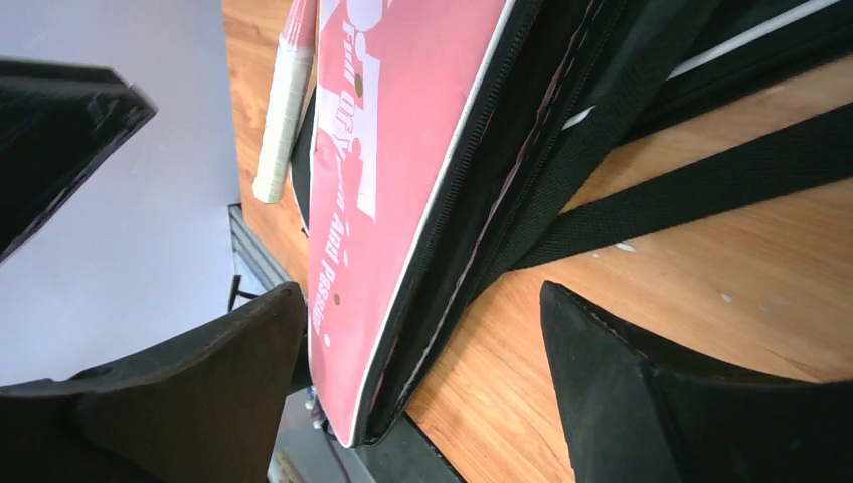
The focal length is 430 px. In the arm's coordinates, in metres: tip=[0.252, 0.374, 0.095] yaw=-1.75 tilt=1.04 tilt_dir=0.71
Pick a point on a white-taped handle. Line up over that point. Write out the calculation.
White-taped handle: at (294, 57)
Spot straight below the gripper: (551, 246)
Gap right in the picture ≈ -0.184 m
Gap up in the picture ≈ 0.093 m
Picture right, in the arm's axes = (cos(yaw), sin(yaw)) = (cos(-1.75), sin(-1.75)) = (-0.178, -0.984)
Picture up, in the arm's axes = (-sin(yaw), cos(yaw)) = (0.984, -0.178)
Move = gap right × picture right + gap up × picture up = -0.184 × (-0.178, -0.984) + 0.093 × (0.984, -0.178) = (0.124, 0.165) m
New position = tip + move = (0.252, 0.374) + (0.124, 0.165) = (0.376, 0.539) m
Length of the move = √(0.124² + 0.165²) = 0.206 m
Lined up before moving (within 0.02 m)? 0.206 ≥ 0.02, so no
